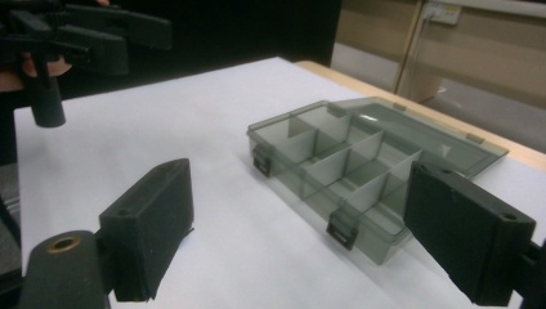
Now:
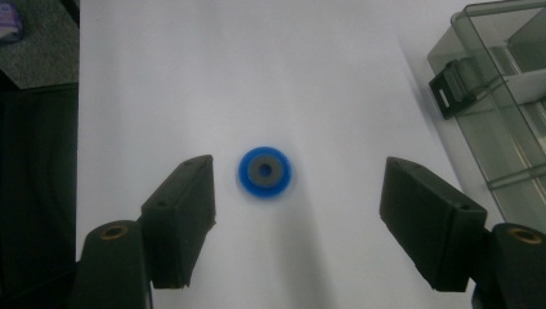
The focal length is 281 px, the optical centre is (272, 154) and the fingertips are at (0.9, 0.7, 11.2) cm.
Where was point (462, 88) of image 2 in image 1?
[262, 157]
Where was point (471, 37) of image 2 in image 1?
[258, 138]
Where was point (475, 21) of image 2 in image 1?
[259, 131]
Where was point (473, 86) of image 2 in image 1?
[265, 155]
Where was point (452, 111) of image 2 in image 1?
[266, 171]
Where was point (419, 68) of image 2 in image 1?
[247, 160]
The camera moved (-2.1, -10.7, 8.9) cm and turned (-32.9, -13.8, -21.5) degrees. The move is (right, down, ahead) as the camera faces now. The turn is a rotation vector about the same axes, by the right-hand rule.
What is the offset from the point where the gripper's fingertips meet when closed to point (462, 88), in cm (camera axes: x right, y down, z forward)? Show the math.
Match in image 1: (262, 157)
Lens distortion: small
Corrected for the turn = (262, 157) rotated by (32.9, 13.8, 21.5) degrees = (370, -12)
Disparity in y = -12 - 88 = -100 px
Pixels from centre = -12 - 154 = -166 px
Depth = (focal length * move down - pixels from centre * move ahead) / disparity = (281 * (-10.7) - (-166) * 8.9) / (-100) = (-3006.7 - (-1477.4)) / (-100) = -1529.3 / (-100) = 15.3 cm
Right of the camera ~ 10.5 cm
Down from the camera ~ -3.7 cm
Offset = (right, down, depth) - fingertips = (10.5, -3.7, 15.3) - (0.9, 0.7, 11.2) = (9.6, -4.4, 4.1) cm
Between the fingers? no
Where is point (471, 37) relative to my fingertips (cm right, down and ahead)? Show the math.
Match in image 1: (258, 138)
Lens distortion: small
Corrected for the turn = (258, 138) rotated by (32.9, 13.8, 21.5) degrees = (377, -41)
Disparity in x = 377 - 471 = -94 px
Pixels from centre = 377 - 272 = 105 px
Depth = (focal length * move right - pixels from centre * move ahead) / disparity = (281 * (-2.1) - 105 * 8.9) / (-94) = (-590.1 - 934.5) / (-94) = -1524.6 / (-94) = 16.2 cm
Right of the camera = (x - centre x) * depth / focal length = (471 - 272) * 16.2 / 281 = 11.5 cm
Down from the camera = (y - centre y) * depth / focal length = (37 - 154) * 16.2 / 281 = -6.7 cm
Offset = (right, down, depth) - fingertips = (11.5, -6.7, 16.2) - (0.9, 0.7, 11.2) = (10.6, -7.4, 5.0) cm
Between the fingers? no
